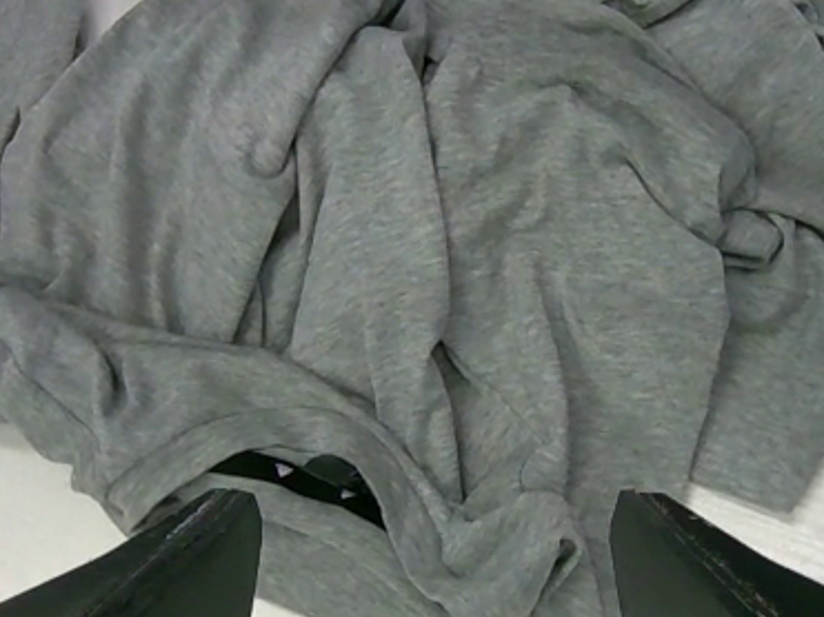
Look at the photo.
How far forward is the grey t-shirt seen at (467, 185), measured from the fingertips along where the gripper points? 8.3 inches.
left or right of the gripper, the grey t-shirt? Right.
